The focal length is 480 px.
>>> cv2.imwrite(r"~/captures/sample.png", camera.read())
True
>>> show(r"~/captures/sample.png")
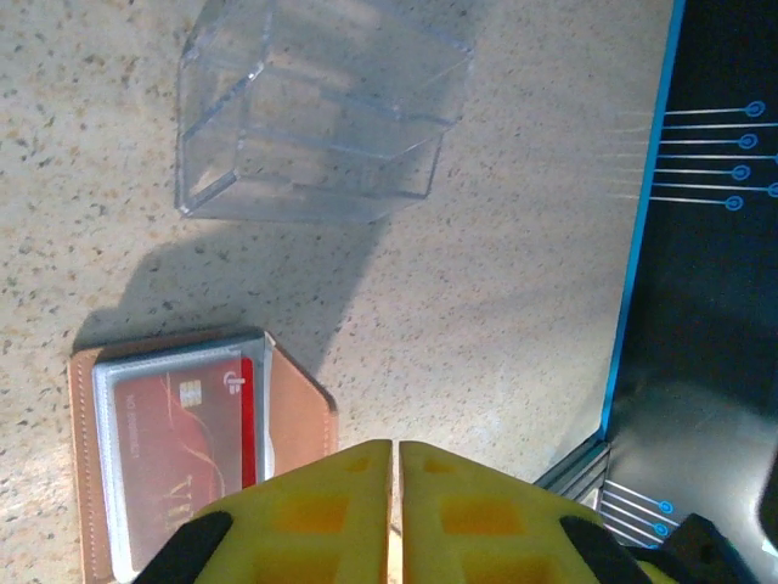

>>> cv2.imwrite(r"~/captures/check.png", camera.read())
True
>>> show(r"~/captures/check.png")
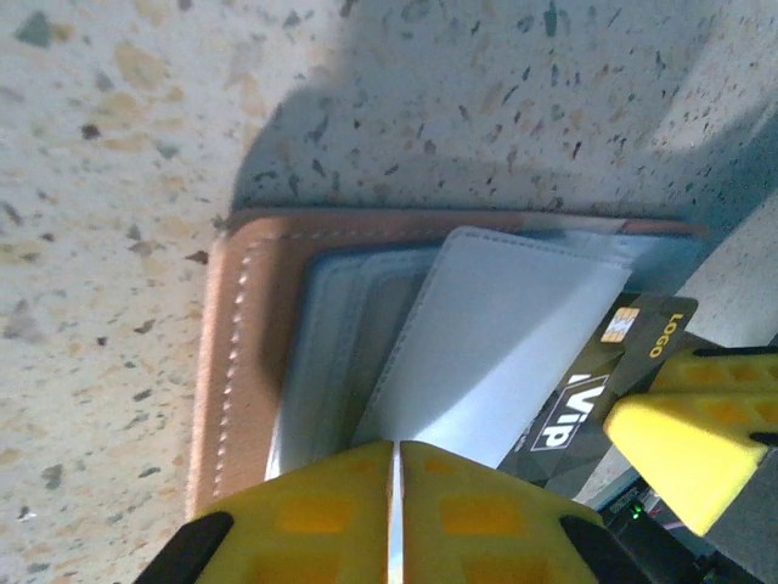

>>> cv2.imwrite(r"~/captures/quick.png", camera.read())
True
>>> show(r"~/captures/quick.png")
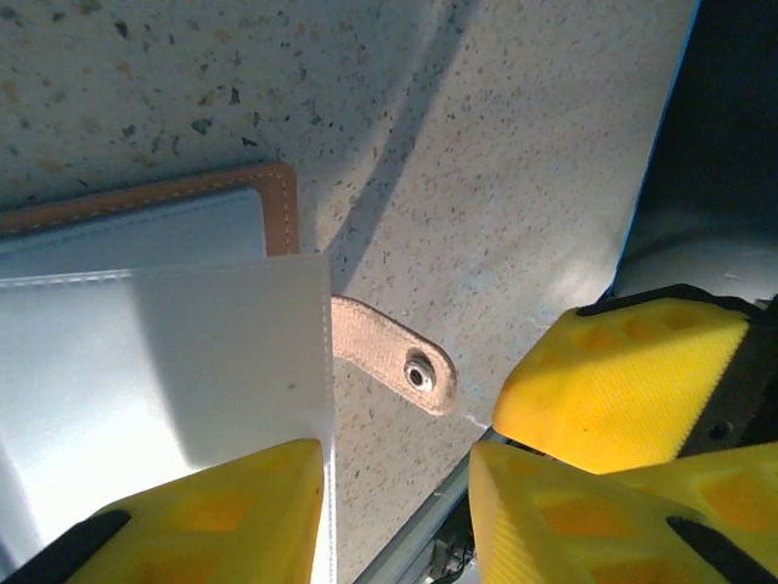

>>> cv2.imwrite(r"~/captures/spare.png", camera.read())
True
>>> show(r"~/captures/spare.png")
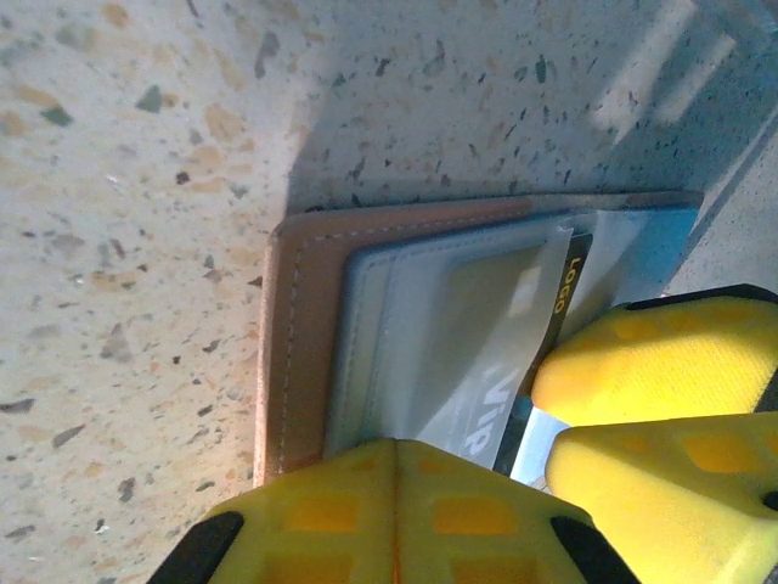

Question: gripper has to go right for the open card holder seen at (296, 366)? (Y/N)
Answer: N

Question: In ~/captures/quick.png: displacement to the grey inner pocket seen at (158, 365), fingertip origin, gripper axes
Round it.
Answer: left 2 inches, up 1 inch, forward 0 inches

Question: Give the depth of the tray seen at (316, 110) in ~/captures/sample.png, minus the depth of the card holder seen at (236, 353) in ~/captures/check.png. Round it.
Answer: 6 inches

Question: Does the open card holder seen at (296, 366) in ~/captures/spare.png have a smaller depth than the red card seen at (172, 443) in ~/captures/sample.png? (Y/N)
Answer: Y

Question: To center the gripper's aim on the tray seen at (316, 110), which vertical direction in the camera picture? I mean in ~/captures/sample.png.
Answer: up

